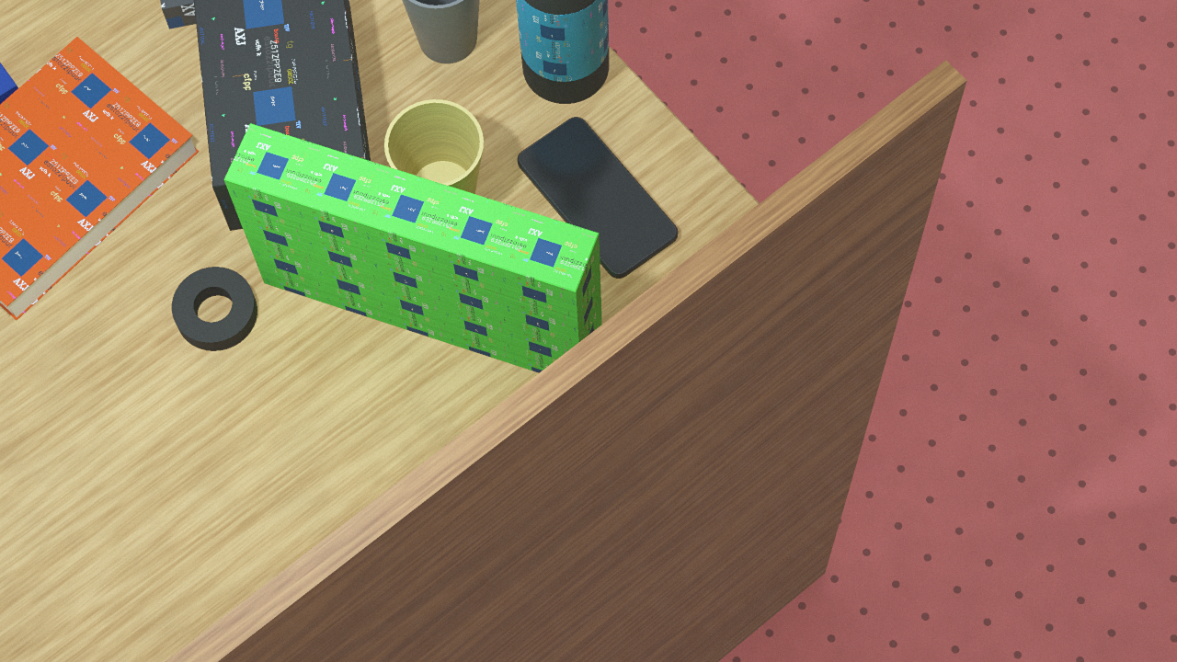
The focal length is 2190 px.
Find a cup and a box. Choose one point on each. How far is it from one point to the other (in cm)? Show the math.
Cup: at (437, 143), depth: about 185.5 cm
Box: at (278, 78), depth: about 181.8 cm
Offset in the image plane: about 13.9 cm
Depth offset = 185.5 - 181.8 = 3.7 cm
Distance = sqrt(offset in the image plane^2 + depth offset^2) = sqrt(13.9^2 + 3.7^2) = 14.4 cm
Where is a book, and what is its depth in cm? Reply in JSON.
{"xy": [75, 167], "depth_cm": 185.1}
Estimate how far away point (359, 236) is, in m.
1.668
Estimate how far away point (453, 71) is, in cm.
191.4
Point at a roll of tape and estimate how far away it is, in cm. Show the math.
Pixel: (204, 290)
Edges: (196, 271), (233, 346)
Span in the image = sqrt((233 - 196)^2 + (346 - 271)^2) = 84 px
Actual span: about 7.3 cm
Depth = focal length * actual span / span in the image = 2190 * 7.3 / 84 = 190.3 cm
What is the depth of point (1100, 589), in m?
2.470
